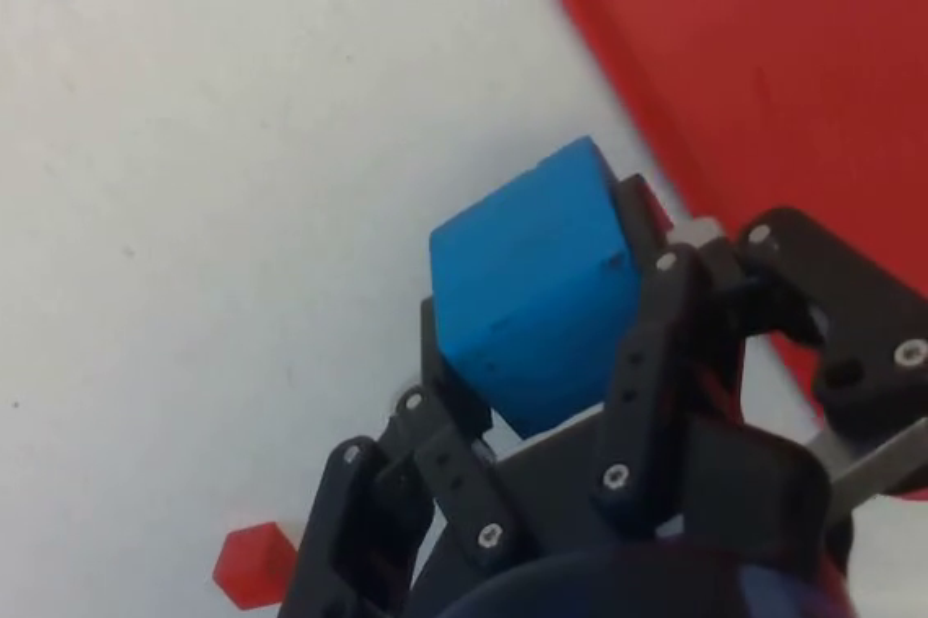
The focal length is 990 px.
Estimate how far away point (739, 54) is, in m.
0.324
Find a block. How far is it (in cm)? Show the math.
Pixel: (255, 561)
Opposite edges: (245, 528), (264, 605)
Size in pixels = √((264 − 245)² + (605 − 528)²) = 79 px
True size ≈ 4.0 cm
Depth = focal length × true size / size in pixels = 990 × 4.0 / 79 = 50.1 cm
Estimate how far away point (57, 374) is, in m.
0.458
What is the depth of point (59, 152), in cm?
38.4
